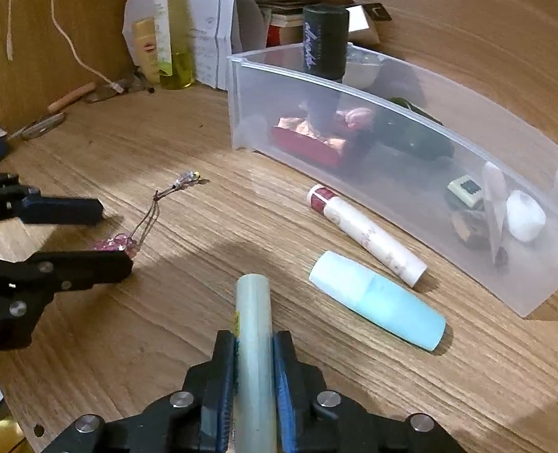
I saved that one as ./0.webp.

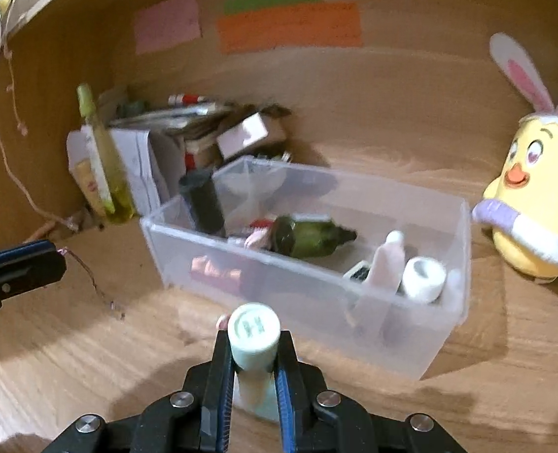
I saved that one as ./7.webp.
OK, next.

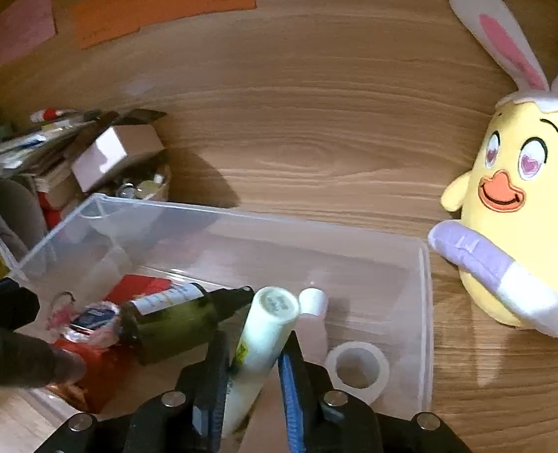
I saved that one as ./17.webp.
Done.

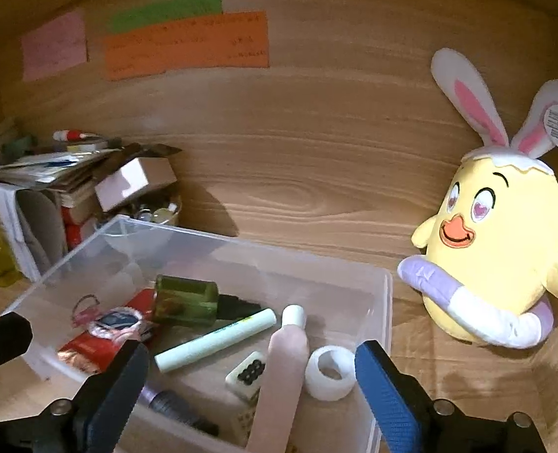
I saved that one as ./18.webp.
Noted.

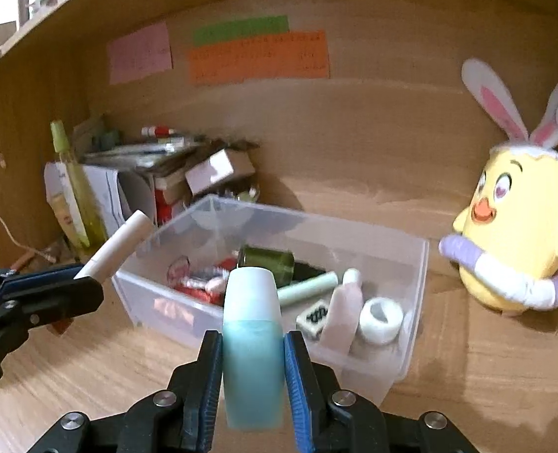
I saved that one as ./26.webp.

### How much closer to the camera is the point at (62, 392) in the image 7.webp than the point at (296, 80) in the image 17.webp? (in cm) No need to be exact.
8 centimeters

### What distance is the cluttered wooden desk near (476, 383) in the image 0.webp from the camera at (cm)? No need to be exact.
~11 centimeters

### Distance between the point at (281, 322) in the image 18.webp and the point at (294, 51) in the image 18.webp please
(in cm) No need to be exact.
~27 centimeters

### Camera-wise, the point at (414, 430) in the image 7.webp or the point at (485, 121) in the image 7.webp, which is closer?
the point at (414, 430) in the image 7.webp

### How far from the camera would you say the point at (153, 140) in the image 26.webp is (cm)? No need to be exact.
~45 centimeters

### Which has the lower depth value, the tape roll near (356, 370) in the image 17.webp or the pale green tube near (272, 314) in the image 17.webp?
the pale green tube

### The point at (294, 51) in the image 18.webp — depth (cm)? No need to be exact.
~28 centimeters

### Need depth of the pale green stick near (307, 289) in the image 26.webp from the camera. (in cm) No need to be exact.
~30 centimeters

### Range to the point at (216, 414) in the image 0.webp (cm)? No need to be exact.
~7 centimeters

